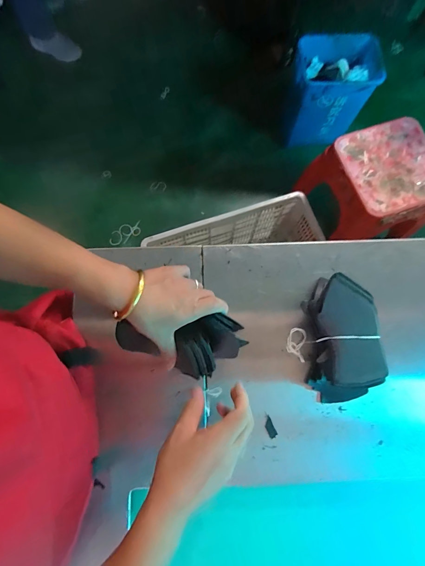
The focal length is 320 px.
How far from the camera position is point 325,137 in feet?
4.586

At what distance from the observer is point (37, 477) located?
201 millimetres

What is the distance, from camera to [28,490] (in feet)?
0.623

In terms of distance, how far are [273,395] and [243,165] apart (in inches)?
51.94

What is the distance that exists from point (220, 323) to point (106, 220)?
3.665 ft

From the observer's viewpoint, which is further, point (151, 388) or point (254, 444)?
point (151, 388)

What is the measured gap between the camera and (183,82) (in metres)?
1.711

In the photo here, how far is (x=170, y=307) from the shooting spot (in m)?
0.376

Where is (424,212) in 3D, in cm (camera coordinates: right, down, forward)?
(63.8, -21.2, 95.2)

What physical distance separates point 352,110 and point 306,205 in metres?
0.473

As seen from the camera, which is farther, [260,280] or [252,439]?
[260,280]

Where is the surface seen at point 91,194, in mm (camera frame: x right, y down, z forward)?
(-540, -393, 1405)

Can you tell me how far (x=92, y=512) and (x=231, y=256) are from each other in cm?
40.1

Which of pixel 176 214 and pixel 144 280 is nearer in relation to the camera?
pixel 144 280

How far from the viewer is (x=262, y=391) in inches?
18.74

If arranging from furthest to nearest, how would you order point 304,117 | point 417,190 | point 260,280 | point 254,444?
point 304,117 > point 417,190 > point 260,280 > point 254,444

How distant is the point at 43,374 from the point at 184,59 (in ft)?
6.012

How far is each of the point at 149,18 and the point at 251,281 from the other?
1.672m

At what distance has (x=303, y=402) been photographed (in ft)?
1.499

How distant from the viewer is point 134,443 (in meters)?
0.475

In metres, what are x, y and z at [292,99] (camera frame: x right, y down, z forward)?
(0.326, -0.750, 1.289)

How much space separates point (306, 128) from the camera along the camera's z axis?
134.1cm

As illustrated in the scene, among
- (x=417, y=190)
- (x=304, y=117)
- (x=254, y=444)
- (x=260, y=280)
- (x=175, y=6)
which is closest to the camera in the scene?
(x=254, y=444)
